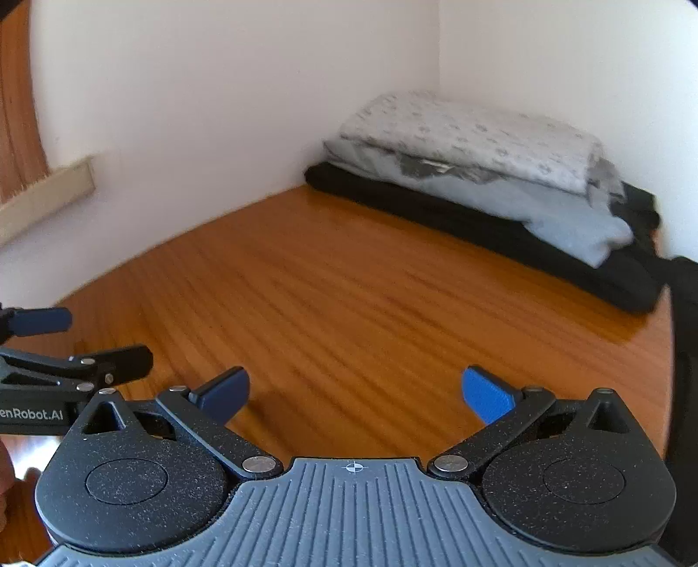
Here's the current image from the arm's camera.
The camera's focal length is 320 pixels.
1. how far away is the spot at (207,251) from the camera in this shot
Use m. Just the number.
0.268
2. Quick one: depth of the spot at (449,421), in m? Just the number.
0.135
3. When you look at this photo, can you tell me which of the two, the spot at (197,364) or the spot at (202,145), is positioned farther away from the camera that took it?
spot at (202,145)
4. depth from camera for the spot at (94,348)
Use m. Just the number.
0.175
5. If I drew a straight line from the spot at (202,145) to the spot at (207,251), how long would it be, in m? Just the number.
0.114
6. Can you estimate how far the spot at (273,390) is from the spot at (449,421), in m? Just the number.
0.087
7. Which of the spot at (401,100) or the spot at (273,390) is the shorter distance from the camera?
spot at (273,390)
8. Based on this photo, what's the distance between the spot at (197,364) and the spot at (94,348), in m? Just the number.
0.098
